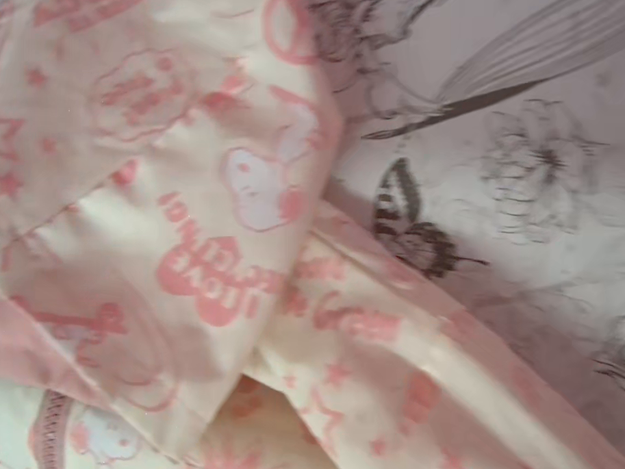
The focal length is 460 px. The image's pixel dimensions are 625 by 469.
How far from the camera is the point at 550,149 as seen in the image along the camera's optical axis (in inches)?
8.83

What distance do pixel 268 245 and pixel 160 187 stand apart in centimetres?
4.8

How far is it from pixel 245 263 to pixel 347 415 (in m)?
0.069

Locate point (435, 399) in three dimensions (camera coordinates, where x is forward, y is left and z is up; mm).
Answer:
(182, -49, -61)

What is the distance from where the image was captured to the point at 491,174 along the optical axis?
0.229m

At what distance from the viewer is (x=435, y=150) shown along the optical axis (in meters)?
0.235

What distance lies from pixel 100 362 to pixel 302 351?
0.077 m

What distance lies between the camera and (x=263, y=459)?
0.200m

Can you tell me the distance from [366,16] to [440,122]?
0.219 feet

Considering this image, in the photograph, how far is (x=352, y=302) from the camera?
0.681 ft

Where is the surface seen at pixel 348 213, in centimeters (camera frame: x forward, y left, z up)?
(24.1, -1.8, 1.0)

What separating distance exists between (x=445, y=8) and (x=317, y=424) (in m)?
0.199

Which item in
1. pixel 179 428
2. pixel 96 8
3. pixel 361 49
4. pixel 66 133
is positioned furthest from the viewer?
pixel 361 49

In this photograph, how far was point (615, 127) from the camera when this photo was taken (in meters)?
0.220

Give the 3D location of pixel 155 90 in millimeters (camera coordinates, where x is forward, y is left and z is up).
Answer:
(202, 69, 59)

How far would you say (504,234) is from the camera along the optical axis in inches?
8.87

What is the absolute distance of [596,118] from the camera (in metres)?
0.222

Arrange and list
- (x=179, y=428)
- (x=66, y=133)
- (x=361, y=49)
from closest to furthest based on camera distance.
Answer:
(x=179, y=428) < (x=66, y=133) < (x=361, y=49)

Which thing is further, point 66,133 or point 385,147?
point 385,147

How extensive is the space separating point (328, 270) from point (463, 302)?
0.070 m

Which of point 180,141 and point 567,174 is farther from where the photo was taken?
point 567,174

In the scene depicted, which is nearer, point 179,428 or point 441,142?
point 179,428

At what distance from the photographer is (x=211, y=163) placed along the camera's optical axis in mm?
190
